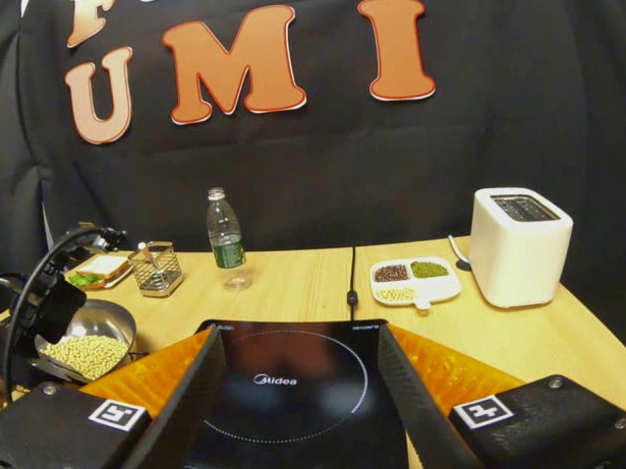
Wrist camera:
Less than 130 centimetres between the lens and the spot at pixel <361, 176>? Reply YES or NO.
YES

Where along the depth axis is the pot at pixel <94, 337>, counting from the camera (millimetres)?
~420 millimetres

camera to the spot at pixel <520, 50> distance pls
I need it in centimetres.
~48 centimetres

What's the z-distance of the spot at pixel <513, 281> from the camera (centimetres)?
~41 centimetres

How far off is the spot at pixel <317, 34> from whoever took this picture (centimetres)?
~53 centimetres

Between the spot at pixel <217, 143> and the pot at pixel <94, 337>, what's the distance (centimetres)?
~51 centimetres

